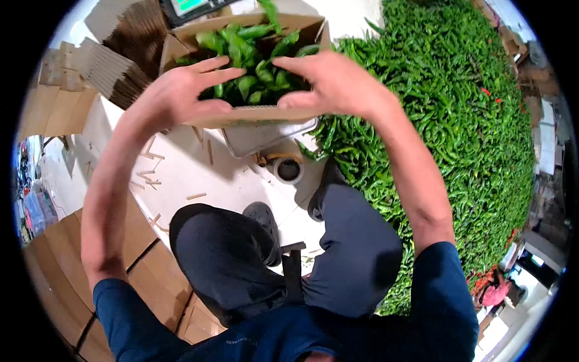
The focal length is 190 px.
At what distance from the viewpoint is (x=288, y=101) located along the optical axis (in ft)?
0.77

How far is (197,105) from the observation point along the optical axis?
0.20 metres

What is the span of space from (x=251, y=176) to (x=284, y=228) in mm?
246

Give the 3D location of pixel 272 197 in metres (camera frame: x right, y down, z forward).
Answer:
(-0.084, 0.056, 0.690)

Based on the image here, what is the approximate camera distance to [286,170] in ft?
2.07

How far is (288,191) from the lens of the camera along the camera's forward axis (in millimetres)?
692

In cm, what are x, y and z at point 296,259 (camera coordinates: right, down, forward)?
(0.3, 21.3, 48.6)

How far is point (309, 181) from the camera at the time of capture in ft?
2.26

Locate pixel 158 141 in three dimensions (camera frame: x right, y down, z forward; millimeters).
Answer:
(-541, -166, 576)

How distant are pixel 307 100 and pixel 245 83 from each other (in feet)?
0.34

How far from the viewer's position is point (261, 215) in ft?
2.16

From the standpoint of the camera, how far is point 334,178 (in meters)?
0.66

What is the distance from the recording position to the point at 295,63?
203 millimetres

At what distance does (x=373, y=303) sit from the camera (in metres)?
0.25

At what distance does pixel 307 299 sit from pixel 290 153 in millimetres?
448
